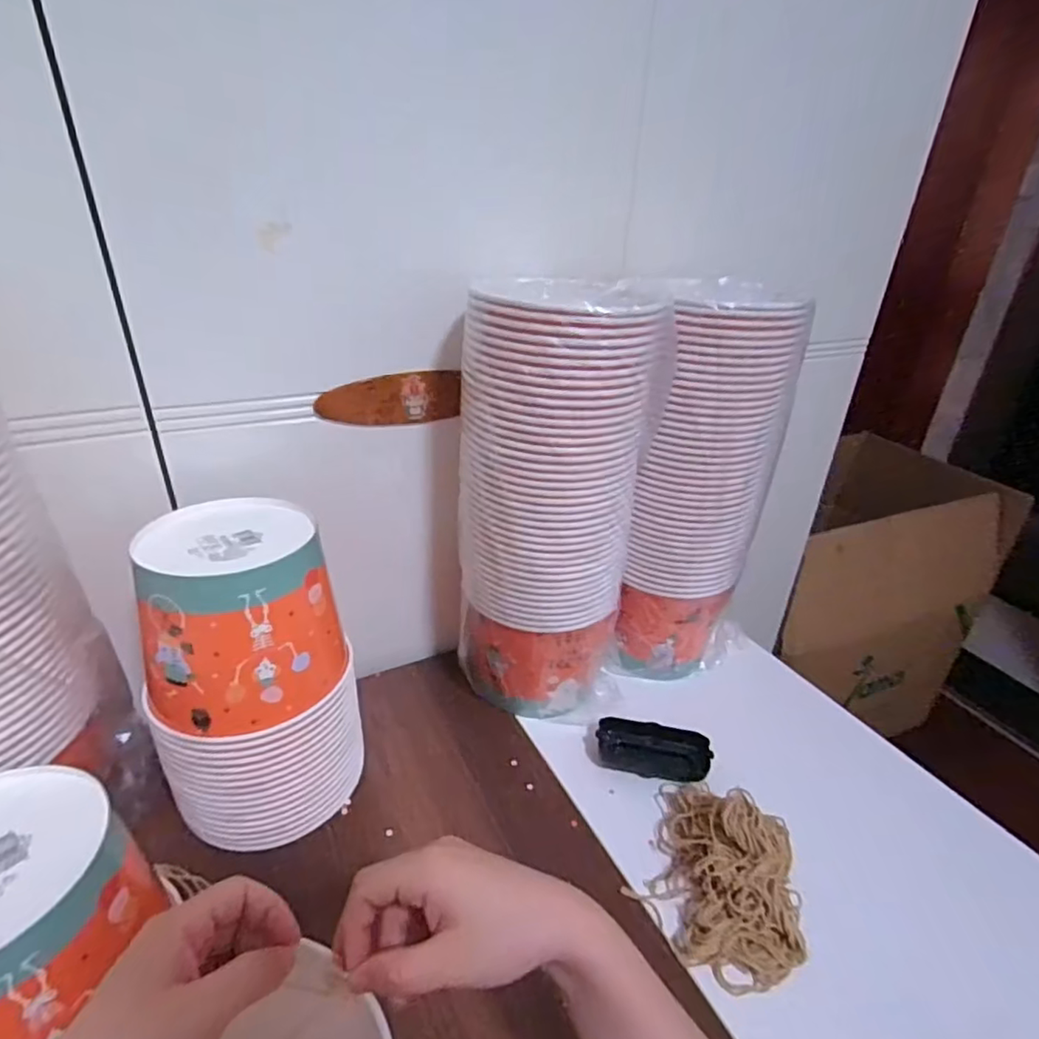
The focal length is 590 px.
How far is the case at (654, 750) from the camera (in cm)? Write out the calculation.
Edges: (595, 742), (713, 758)
Actual size ~ 12.1 cm
Apparent size = sqrt((713 - 595)**2 + (758 - 742)**2) = 119 px
Depth = focal length * actual size / apparent size = 590 * 12.1 / 119 = 60.0 cm
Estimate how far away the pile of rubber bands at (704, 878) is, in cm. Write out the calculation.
Edges: (736, 788), (736, 996)
Actual size ~ 16.8 cm
Apparent size = 996 - 788 = 208 px
Depth = focal length * actual size / apparent size = 590 * 16.8 / 208 = 47.7 cm
